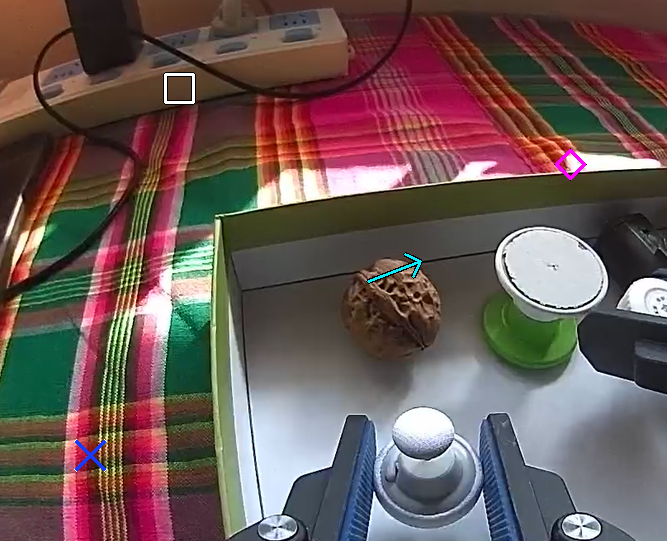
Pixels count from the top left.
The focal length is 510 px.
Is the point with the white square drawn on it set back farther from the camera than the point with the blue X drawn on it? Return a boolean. True
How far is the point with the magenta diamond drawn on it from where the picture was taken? Roughly 22.1 cm.
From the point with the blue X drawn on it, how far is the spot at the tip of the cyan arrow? Roughly 13.1 cm.
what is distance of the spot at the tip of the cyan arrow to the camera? Roughly 18.0 cm.
